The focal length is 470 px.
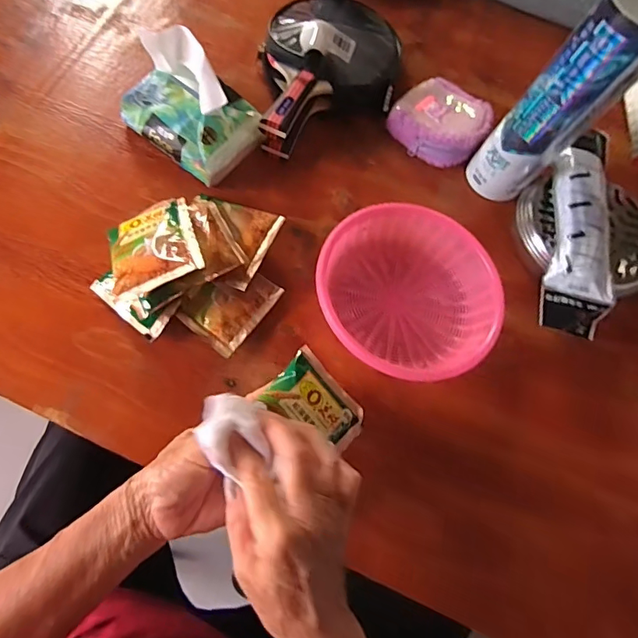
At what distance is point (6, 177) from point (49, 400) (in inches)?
9.97

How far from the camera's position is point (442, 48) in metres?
0.625

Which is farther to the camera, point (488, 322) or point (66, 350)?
point (488, 322)

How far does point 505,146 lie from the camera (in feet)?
1.647

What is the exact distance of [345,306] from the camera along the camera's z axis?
48.7 cm

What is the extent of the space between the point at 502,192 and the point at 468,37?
10.52 inches

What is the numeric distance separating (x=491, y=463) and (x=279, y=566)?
0.233m

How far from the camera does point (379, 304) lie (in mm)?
494

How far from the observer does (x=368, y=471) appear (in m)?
0.454

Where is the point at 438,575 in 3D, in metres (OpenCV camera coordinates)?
(0.094, 0.205, 0.441)

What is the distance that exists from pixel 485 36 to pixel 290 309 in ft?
1.619

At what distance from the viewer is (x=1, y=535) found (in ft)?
1.547

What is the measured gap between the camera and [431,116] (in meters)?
0.555

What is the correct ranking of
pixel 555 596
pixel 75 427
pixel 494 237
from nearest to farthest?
1. pixel 75 427
2. pixel 555 596
3. pixel 494 237

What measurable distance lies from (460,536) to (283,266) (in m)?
0.282

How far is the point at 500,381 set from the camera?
1.607ft

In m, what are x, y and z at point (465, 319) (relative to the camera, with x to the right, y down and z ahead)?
(0.139, -0.004, 0.490)

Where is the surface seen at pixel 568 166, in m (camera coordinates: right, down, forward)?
(0.259, -0.165, 0.521)

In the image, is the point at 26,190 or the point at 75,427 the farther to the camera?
the point at 26,190

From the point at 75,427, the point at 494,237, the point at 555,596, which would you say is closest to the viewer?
the point at 75,427

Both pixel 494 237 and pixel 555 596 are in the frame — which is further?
pixel 494 237

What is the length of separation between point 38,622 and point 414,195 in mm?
504

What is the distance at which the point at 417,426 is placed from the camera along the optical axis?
18.31 inches
